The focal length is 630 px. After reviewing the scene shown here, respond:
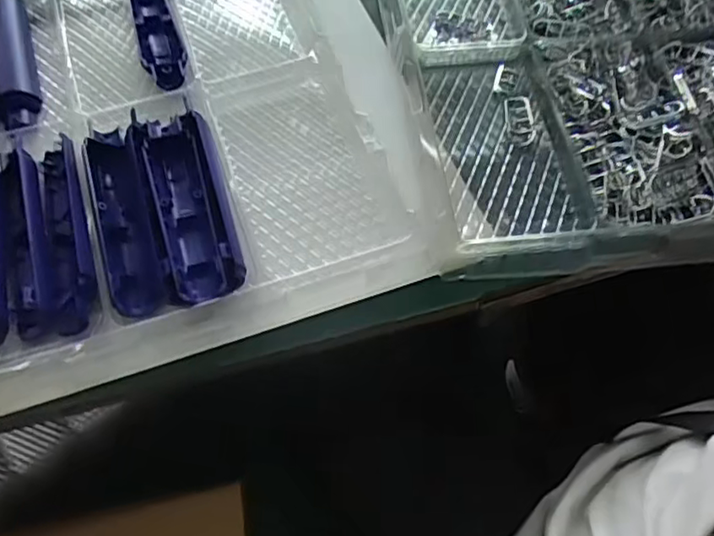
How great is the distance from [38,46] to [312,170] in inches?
12.23

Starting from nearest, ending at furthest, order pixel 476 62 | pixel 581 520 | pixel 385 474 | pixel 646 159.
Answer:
pixel 581 520 → pixel 646 159 → pixel 476 62 → pixel 385 474

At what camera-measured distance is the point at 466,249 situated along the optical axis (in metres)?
0.428

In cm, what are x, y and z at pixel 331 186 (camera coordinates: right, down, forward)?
(-2.0, -6.2, 48.2)

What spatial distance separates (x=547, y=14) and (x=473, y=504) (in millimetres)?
554

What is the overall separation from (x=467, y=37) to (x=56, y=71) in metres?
0.368

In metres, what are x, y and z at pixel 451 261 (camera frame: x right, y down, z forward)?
(0.064, -0.005, 0.429)

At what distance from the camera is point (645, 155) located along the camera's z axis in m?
0.477

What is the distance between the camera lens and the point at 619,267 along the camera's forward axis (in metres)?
0.445

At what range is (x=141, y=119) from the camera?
514 mm

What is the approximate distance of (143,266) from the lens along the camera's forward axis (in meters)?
0.425

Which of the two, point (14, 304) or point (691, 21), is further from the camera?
point (691, 21)

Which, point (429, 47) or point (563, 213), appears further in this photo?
point (429, 47)

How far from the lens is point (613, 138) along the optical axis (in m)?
0.484

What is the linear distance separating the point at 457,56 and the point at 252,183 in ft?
0.676

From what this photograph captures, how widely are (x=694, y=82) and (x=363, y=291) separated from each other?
1.056 ft

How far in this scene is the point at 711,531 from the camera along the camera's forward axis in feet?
1.100

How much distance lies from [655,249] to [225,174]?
312 mm

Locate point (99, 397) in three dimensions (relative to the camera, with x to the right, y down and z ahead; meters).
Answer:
(-0.170, 0.086, 0.413)

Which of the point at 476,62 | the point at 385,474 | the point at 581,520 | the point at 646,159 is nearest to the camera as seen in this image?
the point at 581,520

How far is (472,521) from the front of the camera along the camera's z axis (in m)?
0.777

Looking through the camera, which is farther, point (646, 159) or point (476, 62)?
point (476, 62)

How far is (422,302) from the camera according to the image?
436 mm
